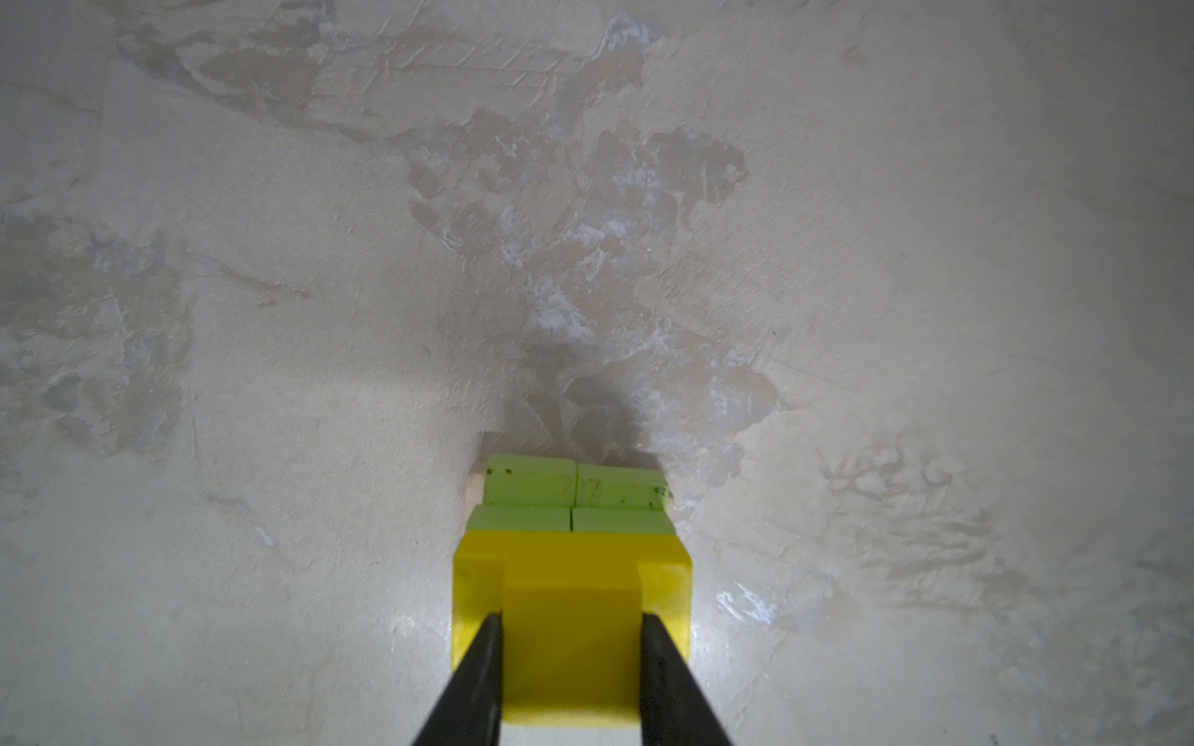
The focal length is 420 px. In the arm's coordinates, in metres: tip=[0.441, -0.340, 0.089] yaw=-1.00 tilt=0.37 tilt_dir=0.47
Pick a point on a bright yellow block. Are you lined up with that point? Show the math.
Bright yellow block: pixel (569, 586)
Going straight down, the gripper lands at: (570, 602)
Gap right in the image ≈ -0.001 m
Gap up in the image ≈ 0.006 m
Image right, in the arm's axes = (cos(yaw), sin(yaw)) = (cos(-1.00), sin(-1.00)) = (0.540, -0.841)
Image up, in the arm's axes = (-sin(yaw), cos(yaw)) = (0.841, 0.540)
Move = gap right × image right + gap up × image up = -0.001 × (0.540, -0.841) + 0.006 × (0.841, 0.540) = (0.005, 0.004) m
Target = tip + move = (0.441, -0.340) + (0.005, 0.004) = (0.446, -0.336) m
Distance to move = √(0.005² + 0.004²) = 0.006 m
Lined up (within 0.02 m)? 0.006 < 0.02, so yes
